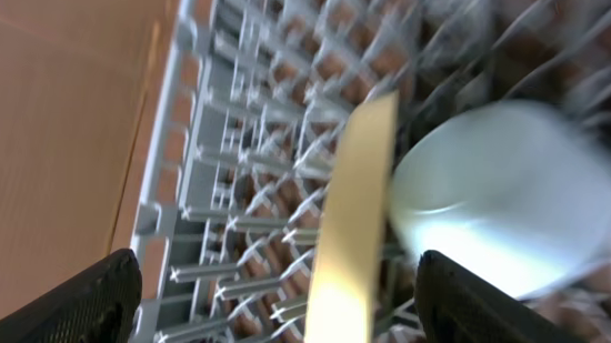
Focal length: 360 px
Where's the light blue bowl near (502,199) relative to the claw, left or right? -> My answer: right.
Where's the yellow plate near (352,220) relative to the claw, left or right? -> My answer: right.
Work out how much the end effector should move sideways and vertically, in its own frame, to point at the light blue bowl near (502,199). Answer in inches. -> It's 4.3 inches to the right and 1.0 inches down in the gripper's frame.
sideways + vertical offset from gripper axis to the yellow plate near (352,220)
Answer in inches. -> In the tool frame, pointing the fingers straight at the yellow plate near (352,220) calls for a shift of 1.3 inches to the right and 0.9 inches down.
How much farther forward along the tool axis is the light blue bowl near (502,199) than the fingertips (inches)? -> Still 2.7 inches.
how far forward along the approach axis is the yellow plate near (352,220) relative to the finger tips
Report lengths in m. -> Something like 0.049 metres.
